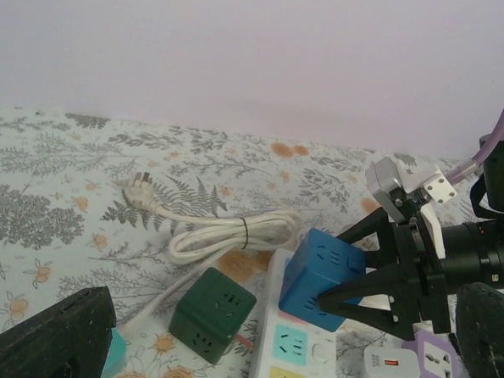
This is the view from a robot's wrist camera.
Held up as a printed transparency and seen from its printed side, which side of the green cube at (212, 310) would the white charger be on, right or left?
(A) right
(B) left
(A) right
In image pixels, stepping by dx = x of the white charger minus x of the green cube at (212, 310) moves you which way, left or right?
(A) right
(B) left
(A) right
